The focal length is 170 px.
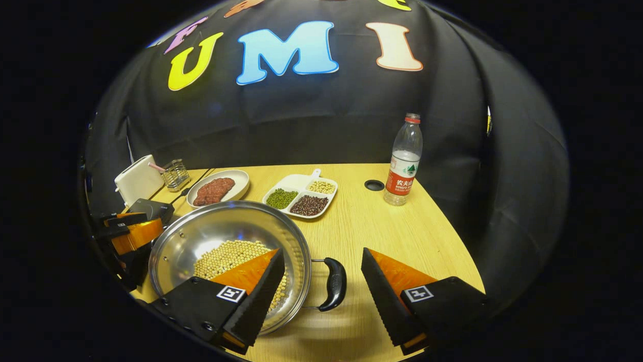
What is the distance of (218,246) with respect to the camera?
247mm

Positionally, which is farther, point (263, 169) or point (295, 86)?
point (263, 169)

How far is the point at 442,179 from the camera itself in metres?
0.551

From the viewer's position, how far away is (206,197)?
38.3 cm

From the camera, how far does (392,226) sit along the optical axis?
0.978 ft

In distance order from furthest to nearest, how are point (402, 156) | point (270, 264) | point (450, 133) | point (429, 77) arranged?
1. point (450, 133)
2. point (429, 77)
3. point (402, 156)
4. point (270, 264)

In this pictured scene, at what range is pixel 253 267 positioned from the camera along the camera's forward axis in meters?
0.103

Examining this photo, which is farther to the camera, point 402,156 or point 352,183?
point 352,183

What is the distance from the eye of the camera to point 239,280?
8.2 cm

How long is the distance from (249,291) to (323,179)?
0.392 m

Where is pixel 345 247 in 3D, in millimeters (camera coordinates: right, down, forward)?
(42, 132, 264)

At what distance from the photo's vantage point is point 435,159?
1.739ft

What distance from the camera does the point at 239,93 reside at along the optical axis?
46.4cm

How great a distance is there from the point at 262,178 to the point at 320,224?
0.954 feet

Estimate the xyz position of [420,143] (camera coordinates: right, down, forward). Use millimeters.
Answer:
(197, -86, 277)

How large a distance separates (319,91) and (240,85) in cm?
29.3

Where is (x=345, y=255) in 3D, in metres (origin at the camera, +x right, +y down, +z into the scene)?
(0.039, 0.142, 0.249)

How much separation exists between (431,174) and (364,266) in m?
0.603

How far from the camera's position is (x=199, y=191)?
41.1 cm

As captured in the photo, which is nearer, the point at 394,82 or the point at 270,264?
the point at 270,264

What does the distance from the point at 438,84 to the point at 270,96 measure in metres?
0.603

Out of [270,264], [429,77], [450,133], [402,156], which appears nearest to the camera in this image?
[270,264]

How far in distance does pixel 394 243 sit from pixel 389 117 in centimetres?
44.9
